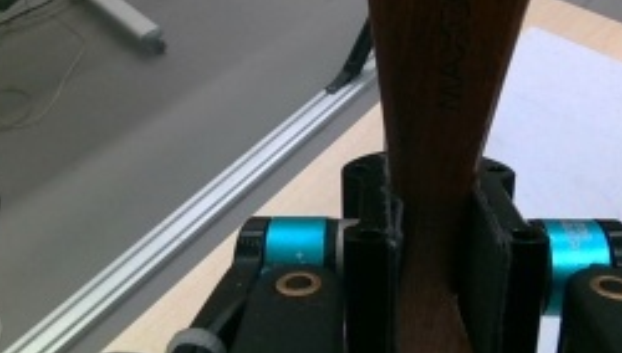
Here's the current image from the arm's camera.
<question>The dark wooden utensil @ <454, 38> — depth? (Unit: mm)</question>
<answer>68 mm.</answer>
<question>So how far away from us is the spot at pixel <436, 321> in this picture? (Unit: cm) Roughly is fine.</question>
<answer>10 cm.</answer>
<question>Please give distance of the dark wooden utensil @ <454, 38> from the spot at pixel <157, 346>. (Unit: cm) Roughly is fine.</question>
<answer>42 cm.</answer>
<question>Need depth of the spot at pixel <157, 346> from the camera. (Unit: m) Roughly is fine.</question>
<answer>0.44 m.</answer>
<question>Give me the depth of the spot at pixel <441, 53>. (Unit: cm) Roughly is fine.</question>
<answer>7 cm.</answer>
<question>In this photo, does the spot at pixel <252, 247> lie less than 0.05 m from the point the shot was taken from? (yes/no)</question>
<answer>No.</answer>
